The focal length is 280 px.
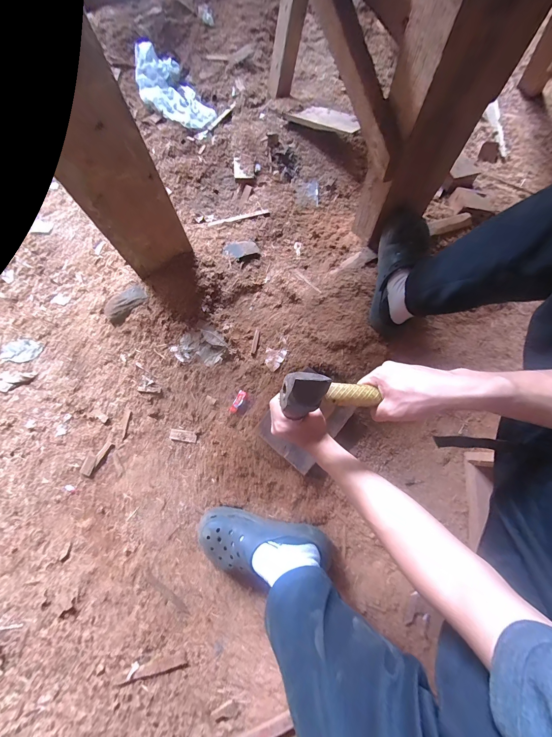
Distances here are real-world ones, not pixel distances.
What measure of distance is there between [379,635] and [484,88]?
69.0cm

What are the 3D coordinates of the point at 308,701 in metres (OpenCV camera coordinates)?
(0.032, 0.329, 0.281)

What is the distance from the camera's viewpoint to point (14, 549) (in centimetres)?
59.1

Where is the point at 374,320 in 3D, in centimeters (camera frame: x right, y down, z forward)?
(23.1, -11.1, 66.4)

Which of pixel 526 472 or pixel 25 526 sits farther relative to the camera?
pixel 25 526

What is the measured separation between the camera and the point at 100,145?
1.290 ft

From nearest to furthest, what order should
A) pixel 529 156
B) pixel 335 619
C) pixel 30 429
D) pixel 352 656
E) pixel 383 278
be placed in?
pixel 352 656 < pixel 335 619 < pixel 383 278 < pixel 30 429 < pixel 529 156

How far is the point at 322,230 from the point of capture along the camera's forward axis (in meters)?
0.750

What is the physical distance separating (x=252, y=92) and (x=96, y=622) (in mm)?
1417

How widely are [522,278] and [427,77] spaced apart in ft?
0.928

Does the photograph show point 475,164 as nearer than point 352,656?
No

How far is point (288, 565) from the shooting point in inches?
18.96

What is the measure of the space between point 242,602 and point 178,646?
14.2 cm

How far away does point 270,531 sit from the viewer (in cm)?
53.9

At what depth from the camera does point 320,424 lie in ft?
1.357

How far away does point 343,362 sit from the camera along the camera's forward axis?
0.644m

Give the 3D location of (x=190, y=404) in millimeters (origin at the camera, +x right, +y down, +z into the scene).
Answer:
(-197, 82, 651)

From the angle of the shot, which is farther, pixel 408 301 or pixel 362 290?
pixel 362 290

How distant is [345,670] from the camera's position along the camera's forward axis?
0.940 ft

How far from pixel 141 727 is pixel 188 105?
60.88 inches

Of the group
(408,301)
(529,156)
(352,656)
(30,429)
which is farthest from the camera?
(529,156)

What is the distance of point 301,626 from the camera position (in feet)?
1.144

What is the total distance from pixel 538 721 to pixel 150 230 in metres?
0.740
